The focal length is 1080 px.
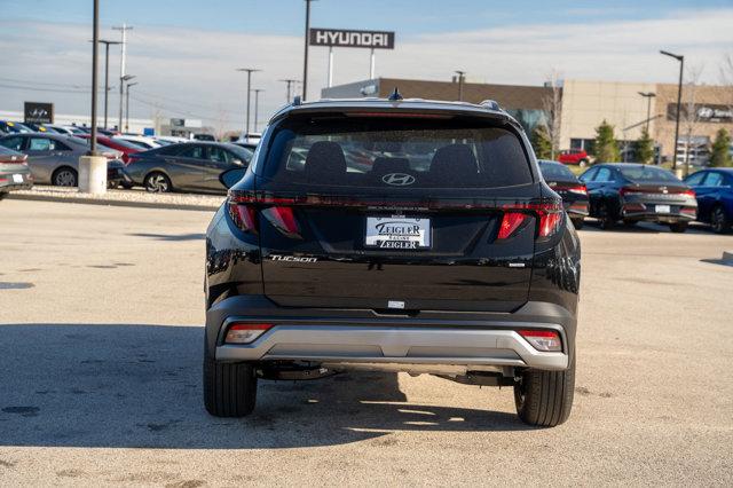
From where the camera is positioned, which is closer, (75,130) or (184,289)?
(184,289)

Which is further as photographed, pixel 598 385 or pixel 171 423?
pixel 598 385

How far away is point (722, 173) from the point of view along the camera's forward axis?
86.7ft

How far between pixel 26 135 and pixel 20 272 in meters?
17.8

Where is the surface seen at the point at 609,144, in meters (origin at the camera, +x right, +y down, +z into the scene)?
(17.68, -7.20, 78.12)

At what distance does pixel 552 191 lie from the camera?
5637 millimetres

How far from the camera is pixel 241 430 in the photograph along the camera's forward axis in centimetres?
590

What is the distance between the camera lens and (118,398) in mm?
6512

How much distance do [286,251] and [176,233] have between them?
45.0ft

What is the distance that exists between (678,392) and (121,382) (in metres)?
3.69

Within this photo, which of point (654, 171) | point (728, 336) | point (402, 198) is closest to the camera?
point (402, 198)

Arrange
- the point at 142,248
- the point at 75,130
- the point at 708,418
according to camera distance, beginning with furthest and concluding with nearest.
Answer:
the point at 75,130
the point at 142,248
the point at 708,418

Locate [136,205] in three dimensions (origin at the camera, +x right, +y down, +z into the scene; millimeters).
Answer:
(-5441, -909, 25484)

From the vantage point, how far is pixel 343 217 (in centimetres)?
540

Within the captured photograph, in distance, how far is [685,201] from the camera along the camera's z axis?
2408 cm

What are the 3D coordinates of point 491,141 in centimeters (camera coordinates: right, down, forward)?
(66, -54, 568)

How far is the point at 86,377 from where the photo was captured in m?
7.05

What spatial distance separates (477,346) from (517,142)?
1.15 m

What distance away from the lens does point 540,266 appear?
5441mm

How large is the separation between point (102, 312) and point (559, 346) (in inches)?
213

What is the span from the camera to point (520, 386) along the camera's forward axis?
613 centimetres

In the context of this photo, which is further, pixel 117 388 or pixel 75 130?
pixel 75 130

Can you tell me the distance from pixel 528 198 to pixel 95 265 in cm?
899
